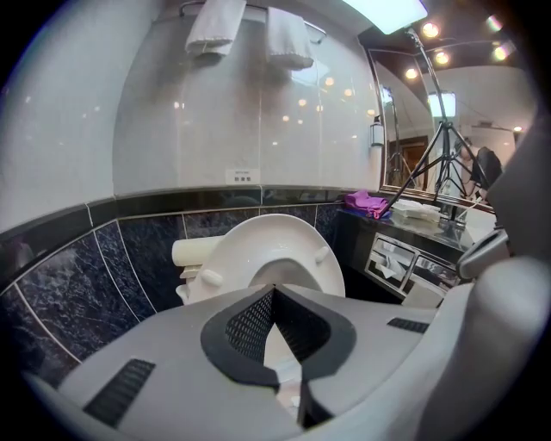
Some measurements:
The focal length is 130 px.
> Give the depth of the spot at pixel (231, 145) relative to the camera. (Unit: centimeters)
33.1
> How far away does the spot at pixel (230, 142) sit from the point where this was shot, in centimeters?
32.7
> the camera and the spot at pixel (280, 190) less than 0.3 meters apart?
No.
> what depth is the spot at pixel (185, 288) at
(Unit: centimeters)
28.3
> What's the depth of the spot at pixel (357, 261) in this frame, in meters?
0.466
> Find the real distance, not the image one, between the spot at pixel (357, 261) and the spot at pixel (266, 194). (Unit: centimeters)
45.2
